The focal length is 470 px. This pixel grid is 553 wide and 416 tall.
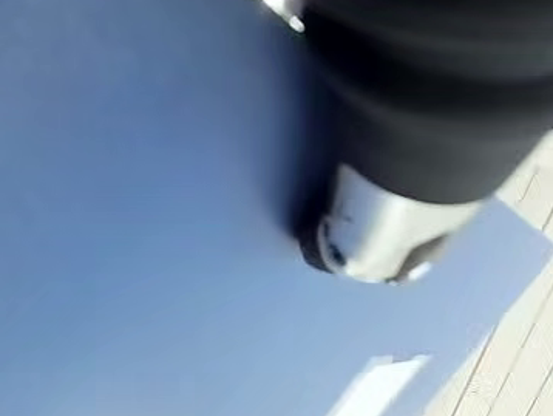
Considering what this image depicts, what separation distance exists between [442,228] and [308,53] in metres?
0.031

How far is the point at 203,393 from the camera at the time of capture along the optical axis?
0.095 metres

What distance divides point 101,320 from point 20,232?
0.021 meters

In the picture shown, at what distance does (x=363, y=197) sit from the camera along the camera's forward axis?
66 mm

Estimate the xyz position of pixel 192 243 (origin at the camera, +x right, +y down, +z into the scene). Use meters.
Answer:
(-0.013, 0.005, 0.073)

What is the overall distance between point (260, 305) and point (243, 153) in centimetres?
3.3

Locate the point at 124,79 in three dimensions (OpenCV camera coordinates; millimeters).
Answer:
(-18, -16, 53)

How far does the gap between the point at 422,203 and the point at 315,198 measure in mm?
22

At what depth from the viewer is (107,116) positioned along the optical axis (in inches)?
2.16

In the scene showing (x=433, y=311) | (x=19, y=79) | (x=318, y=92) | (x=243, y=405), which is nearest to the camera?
(x=19, y=79)

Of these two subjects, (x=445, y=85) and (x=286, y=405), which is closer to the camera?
(x=445, y=85)

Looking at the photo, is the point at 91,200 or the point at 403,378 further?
the point at 403,378

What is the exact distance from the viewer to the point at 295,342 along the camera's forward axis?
103 mm

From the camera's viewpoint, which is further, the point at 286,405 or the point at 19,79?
the point at 286,405

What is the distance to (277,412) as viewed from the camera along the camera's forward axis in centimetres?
11.6

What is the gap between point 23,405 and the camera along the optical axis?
74 mm

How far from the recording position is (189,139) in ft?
0.205

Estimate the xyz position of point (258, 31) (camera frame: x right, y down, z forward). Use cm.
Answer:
(-0.2, -2.3, 5.9)

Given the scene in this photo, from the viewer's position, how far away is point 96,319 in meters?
0.071

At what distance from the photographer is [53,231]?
0.195 ft

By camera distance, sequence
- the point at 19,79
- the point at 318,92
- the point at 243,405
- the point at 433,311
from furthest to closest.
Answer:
the point at 433,311
the point at 243,405
the point at 318,92
the point at 19,79

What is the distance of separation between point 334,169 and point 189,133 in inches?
1.00
